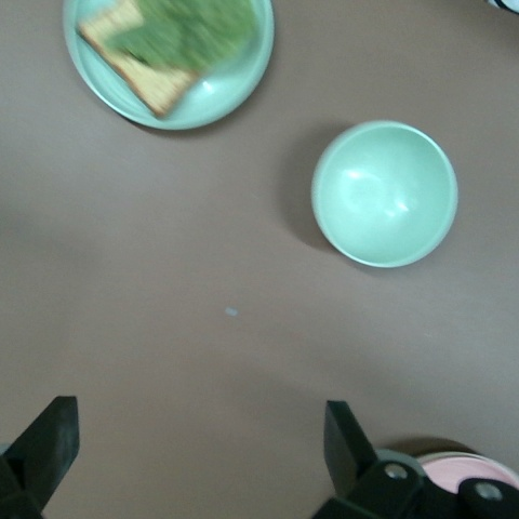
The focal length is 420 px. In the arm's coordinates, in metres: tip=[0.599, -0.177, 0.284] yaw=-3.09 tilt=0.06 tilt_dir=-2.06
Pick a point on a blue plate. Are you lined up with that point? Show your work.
Blue plate: at (221, 91)
Going straight down, the gripper lands at: (211, 311)
Gap right in the image ≈ 0.015 m
Gap up in the image ≈ 0.227 m
Image right, in the arm's axes = (cos(yaw), sin(yaw)) = (cos(-3.09), sin(-3.09)) = (-0.999, -0.052)
Image up, in the arm's axes = (-sin(yaw), cos(yaw)) = (0.052, -0.999)
Move = gap right × image right + gap up × image up = 0.015 × (-0.999, -0.052) + 0.227 × (0.052, -0.999) = (-0.003, -0.228) m
New position = tip + move = (0.599, -0.177) + (-0.003, -0.228) = (0.596, -0.405) m
Distance to move = √((-0.003)² + (-0.228)²) = 0.228 m
Lined up (within 0.02 m)? 0.228 ≥ 0.02, so no
